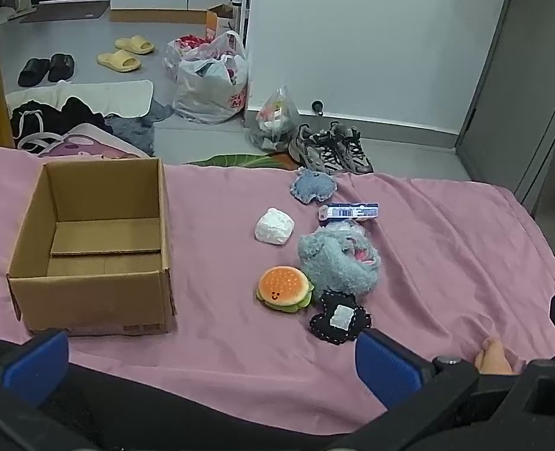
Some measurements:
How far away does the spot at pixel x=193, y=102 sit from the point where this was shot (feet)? 5.0
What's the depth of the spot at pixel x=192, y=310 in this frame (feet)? 1.5
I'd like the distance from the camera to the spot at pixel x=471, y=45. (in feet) 4.8
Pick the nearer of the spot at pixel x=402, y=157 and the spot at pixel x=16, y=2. spot at pixel x=402, y=157
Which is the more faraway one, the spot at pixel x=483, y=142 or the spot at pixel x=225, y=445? spot at pixel x=483, y=142
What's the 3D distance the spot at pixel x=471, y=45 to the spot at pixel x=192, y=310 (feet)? 5.0
